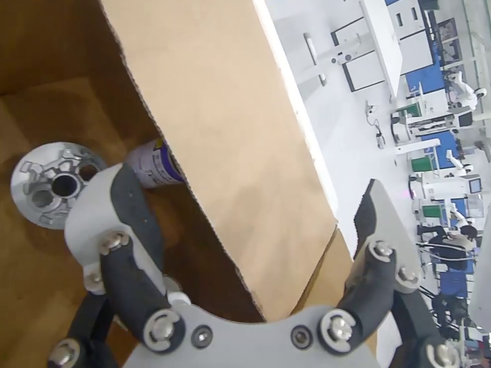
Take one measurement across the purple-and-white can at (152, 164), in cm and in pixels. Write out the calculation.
Physical size: about 4.2 cm
Endpoints: (142, 145), (164, 185)
Apparent size = sqrt((164 - 142)^2 + (185 - 145)^2) = 46 px
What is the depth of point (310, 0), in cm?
231.2
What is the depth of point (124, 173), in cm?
10.1
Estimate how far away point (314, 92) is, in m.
2.061
